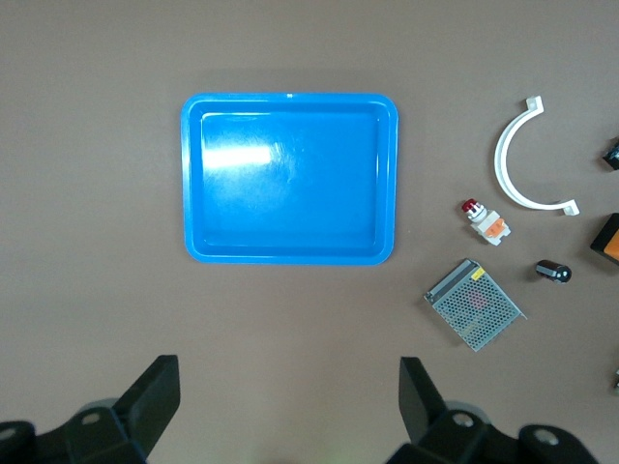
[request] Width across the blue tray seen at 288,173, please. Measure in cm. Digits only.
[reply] 33.1
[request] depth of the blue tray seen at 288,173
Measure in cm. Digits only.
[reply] 60.8
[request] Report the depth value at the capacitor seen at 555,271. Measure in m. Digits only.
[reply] 0.578
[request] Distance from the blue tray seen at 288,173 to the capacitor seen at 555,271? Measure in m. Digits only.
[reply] 0.446
